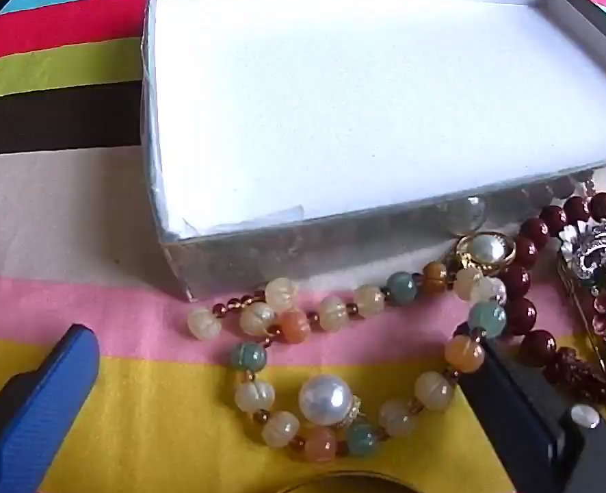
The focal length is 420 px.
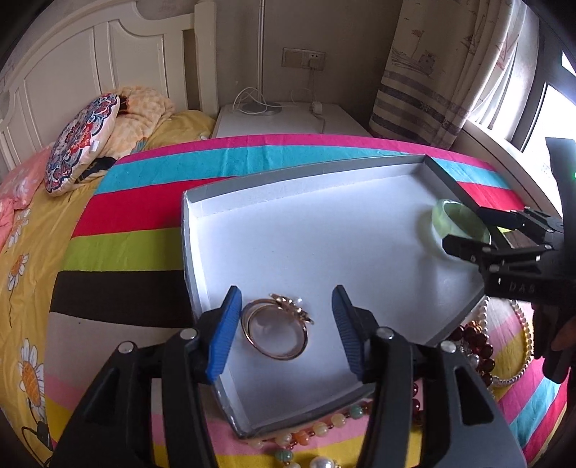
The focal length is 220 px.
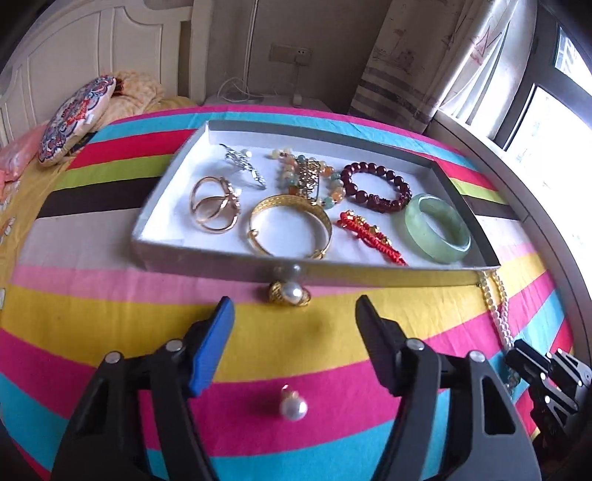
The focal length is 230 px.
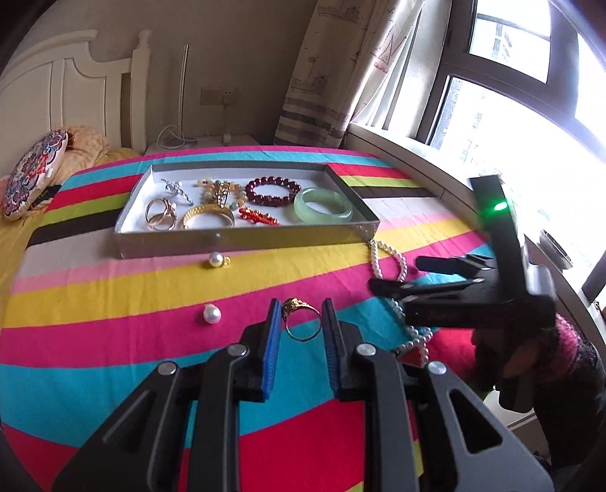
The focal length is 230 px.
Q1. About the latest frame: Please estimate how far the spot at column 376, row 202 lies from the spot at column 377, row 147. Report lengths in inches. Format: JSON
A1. {"answer_in": 14.8}

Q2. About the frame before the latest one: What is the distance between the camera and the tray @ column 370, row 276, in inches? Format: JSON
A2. {"answer_in": 5.4}

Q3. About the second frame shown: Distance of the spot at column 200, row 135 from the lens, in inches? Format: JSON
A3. {"answer_in": 24.1}

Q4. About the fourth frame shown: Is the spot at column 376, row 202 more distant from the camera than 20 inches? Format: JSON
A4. {"answer": false}

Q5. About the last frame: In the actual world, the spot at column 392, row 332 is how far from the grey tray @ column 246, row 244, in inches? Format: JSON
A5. {"answer_in": 6.4}

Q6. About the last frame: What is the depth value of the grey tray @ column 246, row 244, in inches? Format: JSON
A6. {"answer_in": 9.0}

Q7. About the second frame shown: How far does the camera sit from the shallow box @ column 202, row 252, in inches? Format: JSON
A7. {"answer_in": 6.3}

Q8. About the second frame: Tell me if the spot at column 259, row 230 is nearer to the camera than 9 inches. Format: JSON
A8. {"answer": true}

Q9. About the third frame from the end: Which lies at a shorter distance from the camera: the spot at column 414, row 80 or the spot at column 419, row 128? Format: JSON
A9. {"answer": "spot at column 414, row 80"}

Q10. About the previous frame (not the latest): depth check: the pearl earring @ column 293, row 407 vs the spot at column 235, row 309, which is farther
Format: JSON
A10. {"answer": "spot at column 235, row 309"}

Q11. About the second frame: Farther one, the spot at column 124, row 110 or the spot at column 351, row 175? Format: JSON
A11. {"answer": "spot at column 124, row 110"}

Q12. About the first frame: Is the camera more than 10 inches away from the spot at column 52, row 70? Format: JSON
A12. {"answer": false}

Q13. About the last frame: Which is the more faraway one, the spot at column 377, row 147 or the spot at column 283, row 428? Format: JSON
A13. {"answer": "spot at column 377, row 147"}

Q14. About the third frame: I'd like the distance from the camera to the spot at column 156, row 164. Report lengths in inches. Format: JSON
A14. {"answer_in": 7.9}

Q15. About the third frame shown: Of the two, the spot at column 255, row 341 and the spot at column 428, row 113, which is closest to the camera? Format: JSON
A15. {"answer": "spot at column 255, row 341"}

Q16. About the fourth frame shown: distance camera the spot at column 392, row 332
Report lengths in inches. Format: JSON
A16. {"answer_in": 7.5}

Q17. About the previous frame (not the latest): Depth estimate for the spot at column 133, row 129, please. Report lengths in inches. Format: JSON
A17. {"answer_in": 9.8}

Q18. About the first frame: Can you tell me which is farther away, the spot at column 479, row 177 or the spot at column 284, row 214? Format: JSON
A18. {"answer": "spot at column 479, row 177"}

